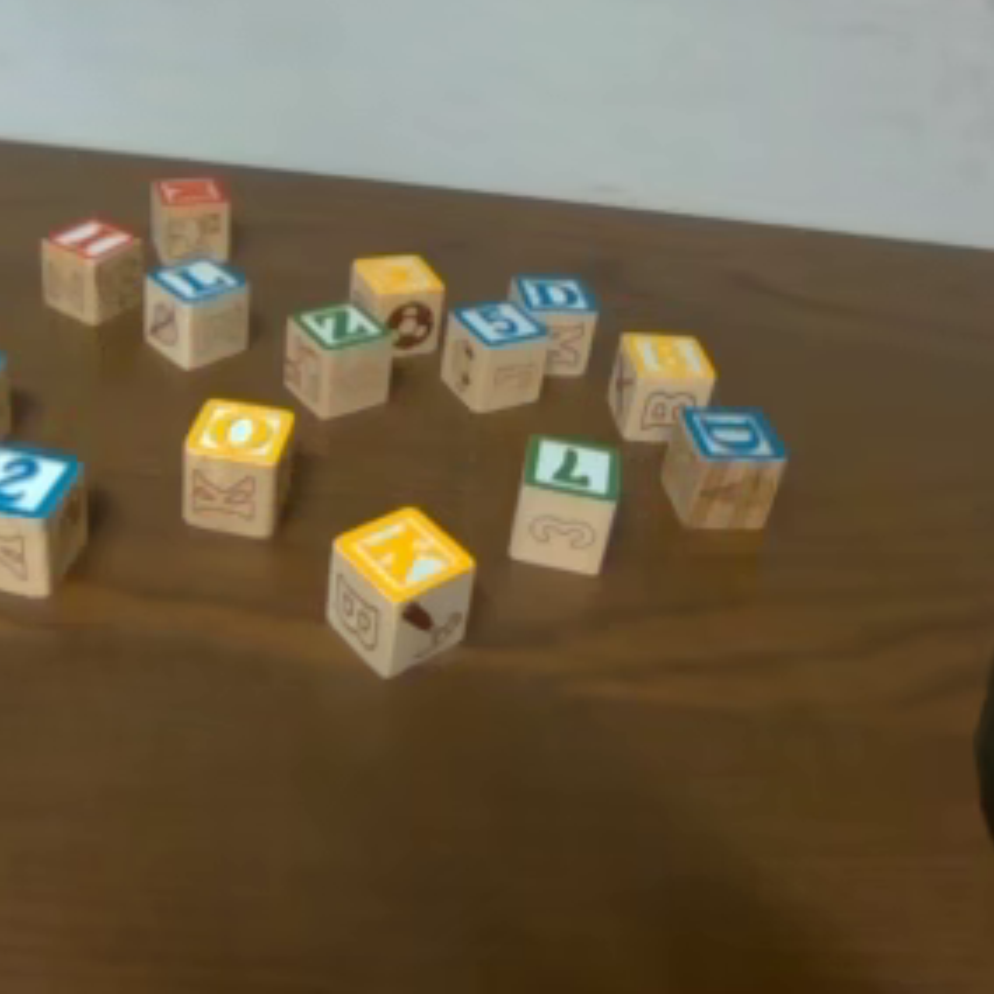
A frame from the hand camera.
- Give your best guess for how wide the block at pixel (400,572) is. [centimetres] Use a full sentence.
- To fit around the block at pixel (400,572), the fingers should spread 4.4 cm.
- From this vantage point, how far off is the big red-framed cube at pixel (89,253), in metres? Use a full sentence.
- The distance between the lens and the big red-framed cube at pixel (89,253) is 0.450 m.
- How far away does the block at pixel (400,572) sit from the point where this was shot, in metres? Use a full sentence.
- Measured from the camera, the block at pixel (400,572) is 0.309 m away.
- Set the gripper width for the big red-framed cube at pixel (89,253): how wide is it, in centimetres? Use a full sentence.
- Width-wise, the big red-framed cube at pixel (89,253) comes in at 3.9 cm.
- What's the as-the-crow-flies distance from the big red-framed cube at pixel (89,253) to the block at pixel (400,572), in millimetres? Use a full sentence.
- The real-world distance between the big red-framed cube at pixel (89,253) and the block at pixel (400,572) is approximately 212 mm.
